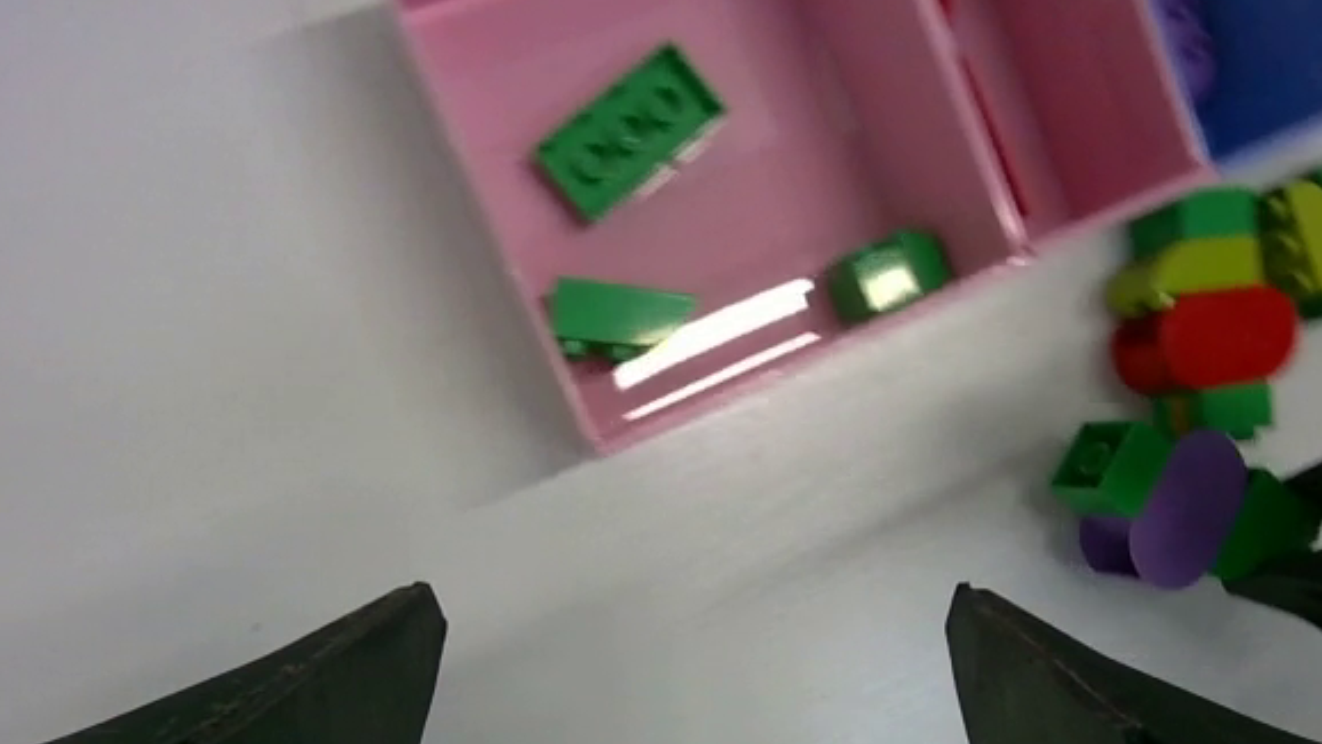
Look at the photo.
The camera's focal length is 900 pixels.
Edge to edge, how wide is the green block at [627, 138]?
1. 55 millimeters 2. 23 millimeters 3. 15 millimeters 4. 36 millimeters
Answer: 4
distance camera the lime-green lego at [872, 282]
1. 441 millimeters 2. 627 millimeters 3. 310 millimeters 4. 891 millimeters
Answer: 3
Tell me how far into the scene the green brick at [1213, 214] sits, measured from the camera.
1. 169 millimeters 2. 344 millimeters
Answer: 2
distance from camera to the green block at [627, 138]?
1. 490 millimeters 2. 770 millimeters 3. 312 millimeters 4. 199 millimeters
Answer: 3
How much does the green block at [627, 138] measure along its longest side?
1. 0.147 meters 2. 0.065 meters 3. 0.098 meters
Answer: 2
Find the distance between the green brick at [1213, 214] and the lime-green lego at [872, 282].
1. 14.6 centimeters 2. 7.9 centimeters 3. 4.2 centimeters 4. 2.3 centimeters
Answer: 1
